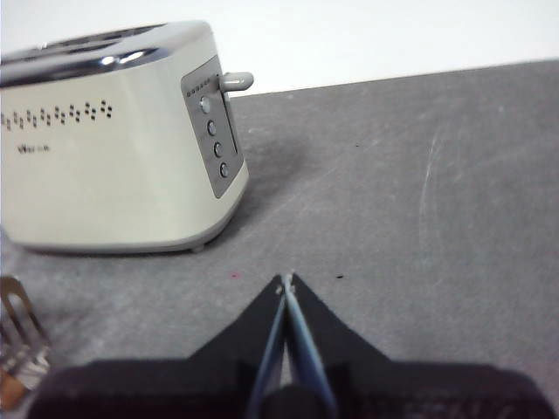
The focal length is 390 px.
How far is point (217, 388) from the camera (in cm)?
5.3
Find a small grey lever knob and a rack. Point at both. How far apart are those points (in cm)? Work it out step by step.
Small grey lever knob: pixel (237, 80), depth ≈ 35.2 cm
Rack: pixel (19, 335), depth ≈ 31.5 cm
Offset across the image ≈ 27.5 cm
Depth offset = 35.2 - 31.5 = 3.7 cm
Distance = √(offset across the image² + depth offset²) = √(27.5² + 3.7²) = 27.7 cm
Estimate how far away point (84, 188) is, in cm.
33.3
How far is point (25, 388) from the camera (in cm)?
27.2
